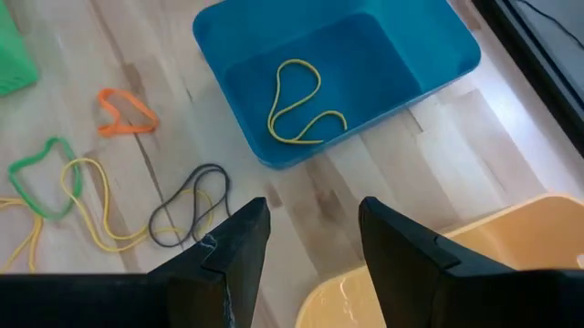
- Could you check if the blue basket near x=390, y=48 is to the left or right of the green basket near x=19, y=74 in this image?
- right
- Should the gripper move down or up in the image if it needs to back off from the green basket near x=19, y=74?
- down
- Which vertical image direction gets the gripper out of the way of the blue basket near x=390, y=48?
- down
